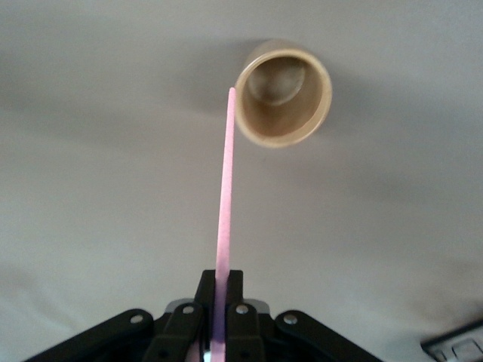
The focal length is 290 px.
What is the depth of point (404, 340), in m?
0.588
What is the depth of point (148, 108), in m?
0.385
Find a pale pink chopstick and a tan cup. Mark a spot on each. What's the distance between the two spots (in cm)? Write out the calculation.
Pale pink chopstick: pixel (216, 348), depth ≈ 12.8 cm
Tan cup: pixel (284, 87), depth ≈ 35.2 cm
Offset across the image ≈ 19.8 cm
Depth offset = 35.2 − 12.8 = 22.4 cm
Total distance = √(offset across the image² + depth offset²) = √(19.8² + 22.4²) = 29.9 cm
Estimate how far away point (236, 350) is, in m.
0.087
